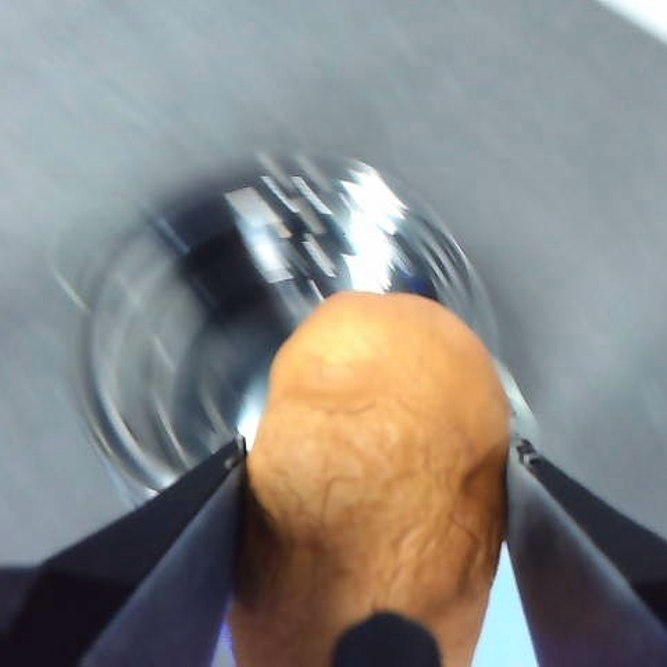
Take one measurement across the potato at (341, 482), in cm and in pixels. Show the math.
True span ≈ 4.8 cm
Edges: (248, 471), (504, 502)
Span in pixels = √((504 - 248)² + (502 - 471)²) = 258 px
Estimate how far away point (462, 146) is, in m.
0.571
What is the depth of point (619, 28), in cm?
62.8
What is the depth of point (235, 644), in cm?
11.1
